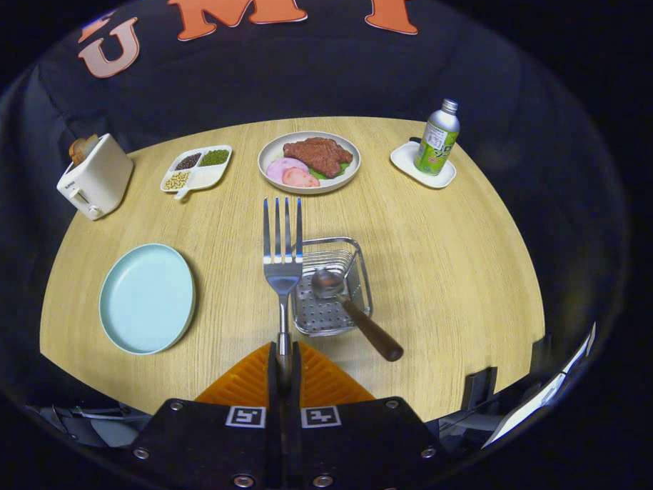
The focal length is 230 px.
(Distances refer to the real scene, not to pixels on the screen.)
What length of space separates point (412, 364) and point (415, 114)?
31.54 inches

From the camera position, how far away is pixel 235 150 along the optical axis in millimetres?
505

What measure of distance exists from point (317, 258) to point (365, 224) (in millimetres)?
112

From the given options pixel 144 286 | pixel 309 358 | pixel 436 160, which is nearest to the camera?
pixel 309 358

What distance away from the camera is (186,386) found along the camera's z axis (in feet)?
0.743

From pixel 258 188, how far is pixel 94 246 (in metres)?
0.436

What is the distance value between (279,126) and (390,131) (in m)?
0.304

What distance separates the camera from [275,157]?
462mm

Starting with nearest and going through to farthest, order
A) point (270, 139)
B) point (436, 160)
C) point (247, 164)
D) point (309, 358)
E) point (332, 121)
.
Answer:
point (309, 358) → point (436, 160) → point (247, 164) → point (270, 139) → point (332, 121)

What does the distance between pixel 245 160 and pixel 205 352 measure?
17.82 inches

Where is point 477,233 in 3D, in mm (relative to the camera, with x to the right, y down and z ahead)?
(289, -25, 375)

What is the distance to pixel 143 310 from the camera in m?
0.277

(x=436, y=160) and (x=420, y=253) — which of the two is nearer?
(x=420, y=253)

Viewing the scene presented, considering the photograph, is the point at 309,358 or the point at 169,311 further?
the point at 169,311

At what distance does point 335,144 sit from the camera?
18.06 inches

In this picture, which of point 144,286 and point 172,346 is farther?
point 144,286

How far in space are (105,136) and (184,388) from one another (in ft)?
2.274

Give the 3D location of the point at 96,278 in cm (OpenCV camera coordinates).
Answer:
(-46.8, 8.0, 30.2)

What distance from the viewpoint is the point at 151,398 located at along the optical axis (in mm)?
202

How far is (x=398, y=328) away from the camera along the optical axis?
288mm

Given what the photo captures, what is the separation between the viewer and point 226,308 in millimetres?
297

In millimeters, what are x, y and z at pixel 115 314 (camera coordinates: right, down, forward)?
(-353, 138, 259)

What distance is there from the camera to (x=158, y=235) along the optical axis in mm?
364
